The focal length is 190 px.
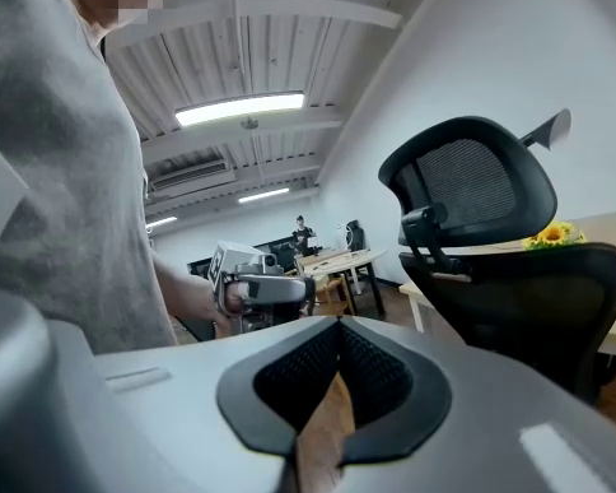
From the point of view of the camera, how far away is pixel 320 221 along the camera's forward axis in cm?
487.3

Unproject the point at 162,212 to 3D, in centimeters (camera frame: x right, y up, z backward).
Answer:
(-367.2, 75.5, -433.0)

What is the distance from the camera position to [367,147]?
2248mm

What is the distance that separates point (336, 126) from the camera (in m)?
2.54

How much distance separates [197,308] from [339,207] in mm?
3810

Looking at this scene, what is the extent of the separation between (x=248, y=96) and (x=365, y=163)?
1707 millimetres

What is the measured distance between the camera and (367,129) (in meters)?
2.10

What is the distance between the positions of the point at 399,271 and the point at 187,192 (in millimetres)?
4238

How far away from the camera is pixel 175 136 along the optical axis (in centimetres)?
210.8

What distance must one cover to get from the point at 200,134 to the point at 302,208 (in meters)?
3.00

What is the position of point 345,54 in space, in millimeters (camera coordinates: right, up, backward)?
(323, 2073, -1466)

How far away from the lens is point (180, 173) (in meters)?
2.90

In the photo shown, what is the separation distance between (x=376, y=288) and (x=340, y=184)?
2220 millimetres

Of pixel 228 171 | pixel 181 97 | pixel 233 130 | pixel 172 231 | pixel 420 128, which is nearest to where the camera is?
pixel 420 128

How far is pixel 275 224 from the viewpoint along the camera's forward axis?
4.77 m

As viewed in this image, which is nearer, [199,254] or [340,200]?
[340,200]

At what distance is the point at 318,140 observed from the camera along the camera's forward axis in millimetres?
3443

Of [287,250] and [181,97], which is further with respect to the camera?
[287,250]

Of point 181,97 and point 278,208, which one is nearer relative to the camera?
point 181,97

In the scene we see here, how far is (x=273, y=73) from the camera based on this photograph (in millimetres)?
1622

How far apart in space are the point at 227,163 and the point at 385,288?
3261mm

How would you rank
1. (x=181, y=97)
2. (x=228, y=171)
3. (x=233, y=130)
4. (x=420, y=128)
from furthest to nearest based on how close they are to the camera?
(x=228, y=171) → (x=233, y=130) → (x=181, y=97) → (x=420, y=128)

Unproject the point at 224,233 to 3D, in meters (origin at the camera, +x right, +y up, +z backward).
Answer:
(-2.044, 0.282, -4.645)
